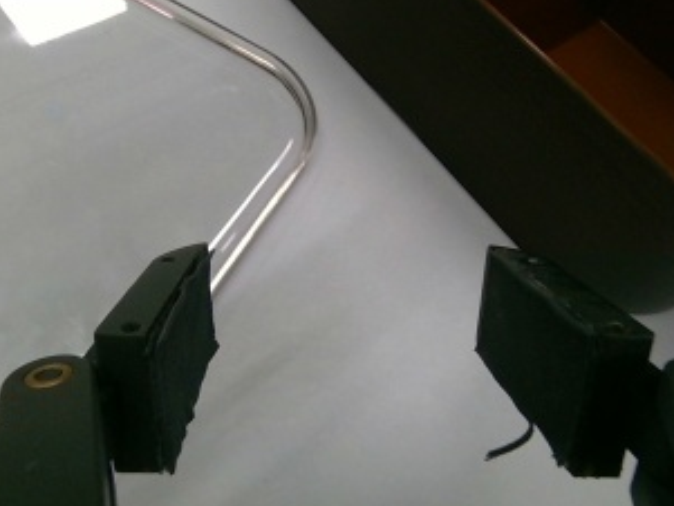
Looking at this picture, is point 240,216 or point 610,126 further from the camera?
point 240,216

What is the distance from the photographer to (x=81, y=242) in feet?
0.53

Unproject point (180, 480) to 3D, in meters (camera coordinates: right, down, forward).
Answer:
(-0.046, 0.066, 0.138)

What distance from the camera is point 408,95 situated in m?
0.19

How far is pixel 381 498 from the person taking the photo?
5.78 inches

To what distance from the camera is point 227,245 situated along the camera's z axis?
169 millimetres

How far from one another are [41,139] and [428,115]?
0.14 meters

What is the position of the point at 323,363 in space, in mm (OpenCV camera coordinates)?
(-5, 36, 159)

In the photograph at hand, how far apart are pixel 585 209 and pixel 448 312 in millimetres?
54

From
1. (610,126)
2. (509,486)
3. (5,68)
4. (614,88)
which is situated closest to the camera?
(610,126)

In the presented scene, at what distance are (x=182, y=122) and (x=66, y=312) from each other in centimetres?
8.3

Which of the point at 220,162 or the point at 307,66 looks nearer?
the point at 220,162

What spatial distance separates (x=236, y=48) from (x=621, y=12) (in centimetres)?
18.4

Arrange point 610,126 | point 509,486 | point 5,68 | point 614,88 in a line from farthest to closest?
point 614,88
point 5,68
point 509,486
point 610,126

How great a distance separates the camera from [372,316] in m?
0.17

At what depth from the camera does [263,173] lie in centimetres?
18.3

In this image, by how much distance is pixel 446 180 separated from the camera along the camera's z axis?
0.20m

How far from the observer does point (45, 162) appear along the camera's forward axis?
6.65 inches

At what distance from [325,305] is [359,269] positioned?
0.061 ft

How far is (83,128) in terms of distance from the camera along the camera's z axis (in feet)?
0.58

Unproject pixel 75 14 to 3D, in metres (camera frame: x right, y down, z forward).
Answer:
(-0.111, -0.101, 0.197)

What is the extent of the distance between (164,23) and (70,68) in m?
0.04
